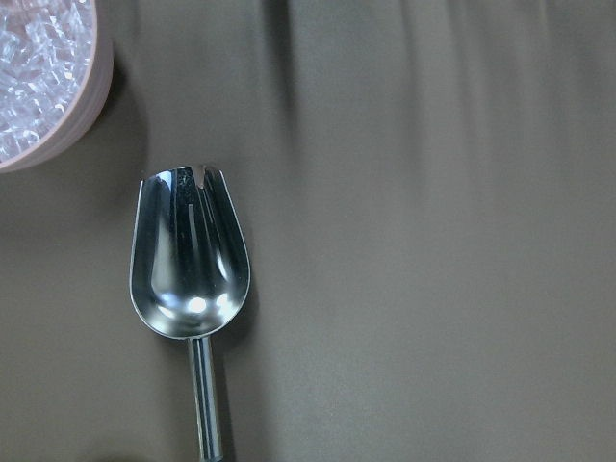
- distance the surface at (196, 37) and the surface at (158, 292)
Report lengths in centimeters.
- 22.8 cm
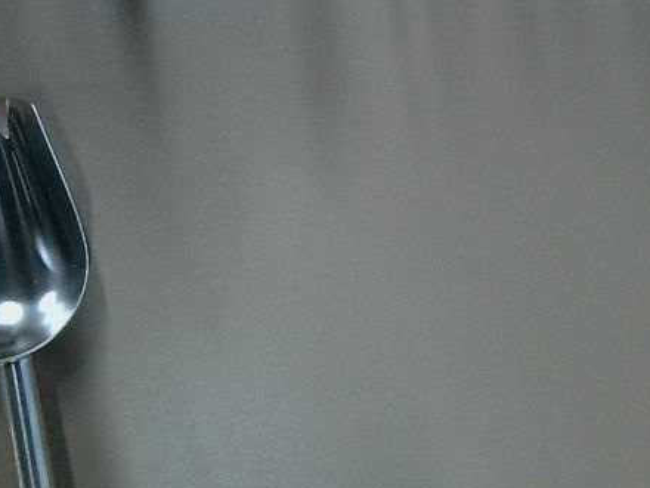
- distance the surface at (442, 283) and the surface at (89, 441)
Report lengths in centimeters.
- 23.2 cm
